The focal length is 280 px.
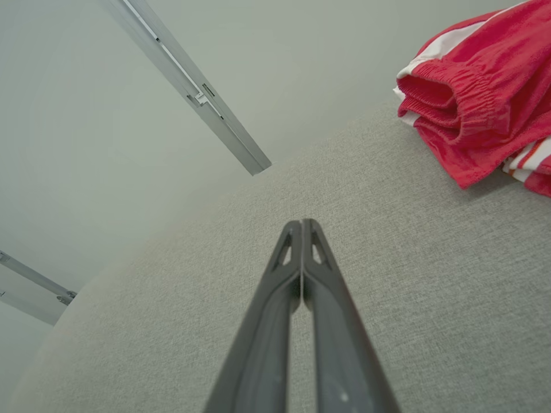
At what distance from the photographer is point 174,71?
26.19 inches

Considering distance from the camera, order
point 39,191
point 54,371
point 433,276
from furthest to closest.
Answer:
1. point 39,191
2. point 54,371
3. point 433,276

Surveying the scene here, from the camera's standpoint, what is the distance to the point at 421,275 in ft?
0.581

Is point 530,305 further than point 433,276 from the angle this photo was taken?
No

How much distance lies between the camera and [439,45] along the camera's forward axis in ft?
0.738

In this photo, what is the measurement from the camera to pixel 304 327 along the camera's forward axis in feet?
0.668

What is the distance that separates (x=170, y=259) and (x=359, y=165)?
297 mm

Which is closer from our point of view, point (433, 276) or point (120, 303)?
point (433, 276)

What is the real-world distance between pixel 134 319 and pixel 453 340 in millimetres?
352

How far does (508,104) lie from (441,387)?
16.1cm

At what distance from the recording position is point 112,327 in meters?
0.385

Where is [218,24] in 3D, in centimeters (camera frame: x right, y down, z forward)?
(-11.9, -38.4, 59.7)

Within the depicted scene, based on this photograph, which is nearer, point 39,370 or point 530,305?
point 530,305

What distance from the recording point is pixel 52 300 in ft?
3.830

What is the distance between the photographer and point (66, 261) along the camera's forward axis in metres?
1.099

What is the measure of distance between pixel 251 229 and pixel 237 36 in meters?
0.481

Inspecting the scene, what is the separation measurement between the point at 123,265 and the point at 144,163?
0.373 metres

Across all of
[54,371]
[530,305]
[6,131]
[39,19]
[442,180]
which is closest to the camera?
[530,305]

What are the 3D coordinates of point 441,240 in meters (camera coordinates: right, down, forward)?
(0.112, 0.023, 0.184)

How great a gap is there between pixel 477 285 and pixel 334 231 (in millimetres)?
116

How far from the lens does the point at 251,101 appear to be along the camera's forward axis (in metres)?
0.691

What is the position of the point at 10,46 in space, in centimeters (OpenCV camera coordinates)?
(-60.7, -36.6, 64.3)

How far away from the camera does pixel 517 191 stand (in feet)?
0.569
